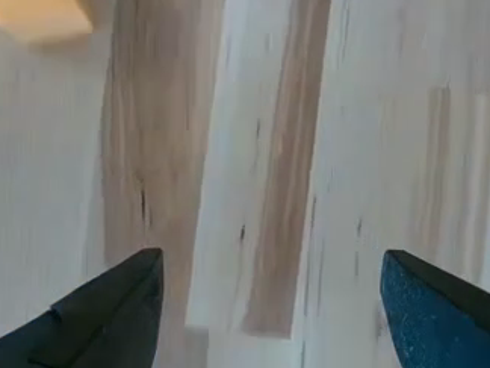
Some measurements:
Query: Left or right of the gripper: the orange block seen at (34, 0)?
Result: left
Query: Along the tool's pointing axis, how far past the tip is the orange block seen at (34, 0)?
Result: 81 mm
